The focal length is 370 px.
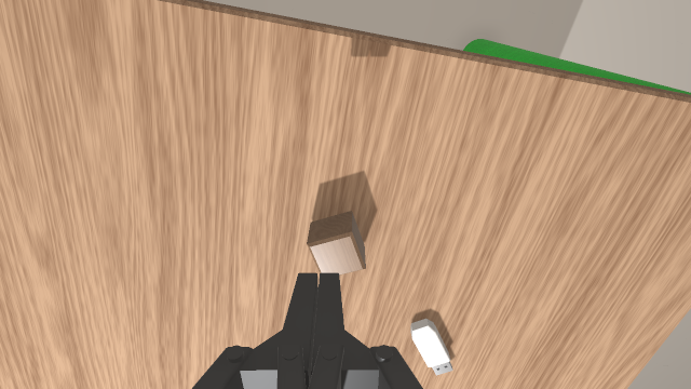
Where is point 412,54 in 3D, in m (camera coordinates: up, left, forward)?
(0.063, -0.030, 0.168)

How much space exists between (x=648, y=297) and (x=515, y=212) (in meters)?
0.111

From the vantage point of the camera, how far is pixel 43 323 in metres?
0.245

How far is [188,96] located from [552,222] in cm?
20.0

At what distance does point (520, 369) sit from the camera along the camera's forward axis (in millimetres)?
260

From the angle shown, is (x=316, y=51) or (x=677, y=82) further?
(x=677, y=82)

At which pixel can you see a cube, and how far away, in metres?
[337,244], 0.186 metres

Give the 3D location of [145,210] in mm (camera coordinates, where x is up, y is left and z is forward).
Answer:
(-9, 110, 205)

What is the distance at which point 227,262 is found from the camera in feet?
0.724

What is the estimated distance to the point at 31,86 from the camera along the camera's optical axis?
6.92 inches

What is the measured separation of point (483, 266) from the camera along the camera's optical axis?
220 mm

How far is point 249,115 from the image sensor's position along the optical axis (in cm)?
18.1

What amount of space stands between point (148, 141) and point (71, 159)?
0.043 metres

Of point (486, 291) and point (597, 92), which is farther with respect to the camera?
point (486, 291)

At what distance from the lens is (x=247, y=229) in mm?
210

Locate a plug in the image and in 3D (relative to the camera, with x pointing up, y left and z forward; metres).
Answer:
(431, 346), at (-0.096, -0.055, 0.238)

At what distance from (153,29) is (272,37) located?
0.052 meters

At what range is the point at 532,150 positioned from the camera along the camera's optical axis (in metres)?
0.188
